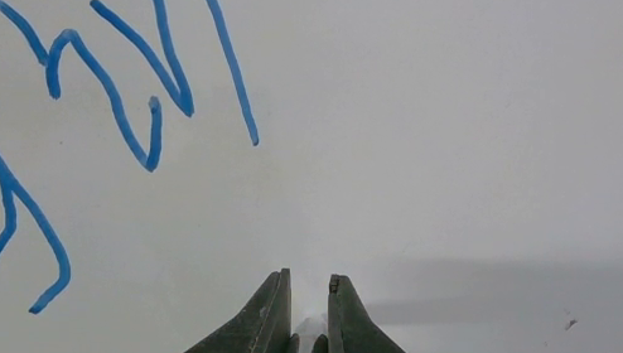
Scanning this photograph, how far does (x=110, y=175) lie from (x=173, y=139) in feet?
0.077

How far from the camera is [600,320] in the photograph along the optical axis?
0.697 feet

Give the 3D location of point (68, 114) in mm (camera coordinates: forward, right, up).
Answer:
(177, -77, 19)

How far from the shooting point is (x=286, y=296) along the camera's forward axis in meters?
0.130

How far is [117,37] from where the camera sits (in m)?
0.177

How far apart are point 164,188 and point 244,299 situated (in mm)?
47

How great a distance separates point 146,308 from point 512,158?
14.1 centimetres

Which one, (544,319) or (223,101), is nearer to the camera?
(223,101)

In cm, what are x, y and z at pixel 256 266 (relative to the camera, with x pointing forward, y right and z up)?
(19.0, -1.9, -3.2)

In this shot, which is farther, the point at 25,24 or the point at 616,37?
the point at 616,37

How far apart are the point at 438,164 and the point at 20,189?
0.140 meters

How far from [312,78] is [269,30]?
0.021m

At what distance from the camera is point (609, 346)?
0.704ft

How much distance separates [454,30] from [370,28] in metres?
0.030

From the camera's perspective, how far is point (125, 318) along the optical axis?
0.186 metres

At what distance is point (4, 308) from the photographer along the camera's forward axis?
0.592ft

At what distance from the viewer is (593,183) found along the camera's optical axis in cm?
20.5

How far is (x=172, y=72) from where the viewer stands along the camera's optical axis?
180mm

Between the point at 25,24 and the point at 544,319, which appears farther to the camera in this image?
the point at 544,319

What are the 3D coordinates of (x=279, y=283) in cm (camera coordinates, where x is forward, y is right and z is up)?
(14.0, -0.8, -2.8)

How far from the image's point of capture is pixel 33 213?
17.9 centimetres
